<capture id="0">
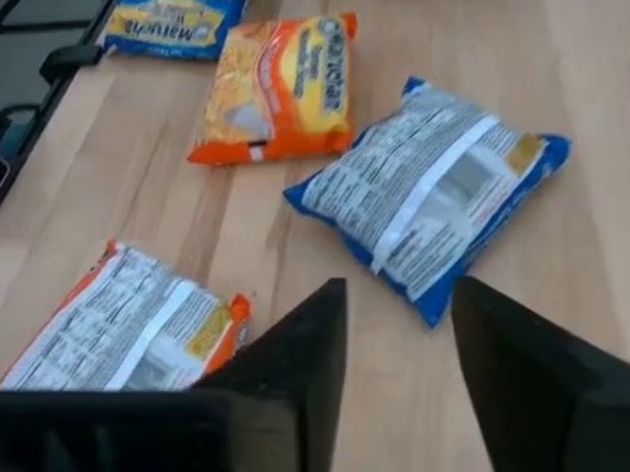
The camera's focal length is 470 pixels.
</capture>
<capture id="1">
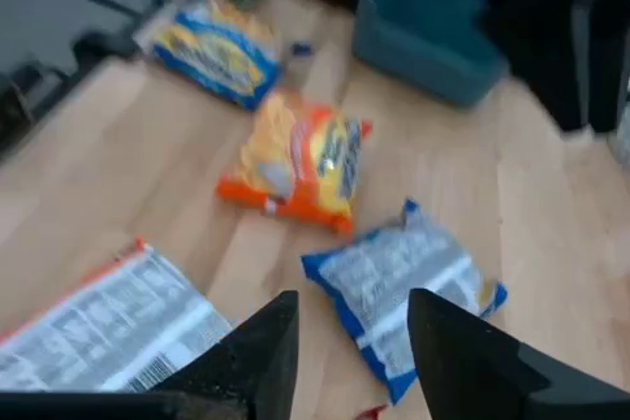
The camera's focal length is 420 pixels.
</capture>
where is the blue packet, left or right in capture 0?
right
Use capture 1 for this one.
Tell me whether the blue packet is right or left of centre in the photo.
left
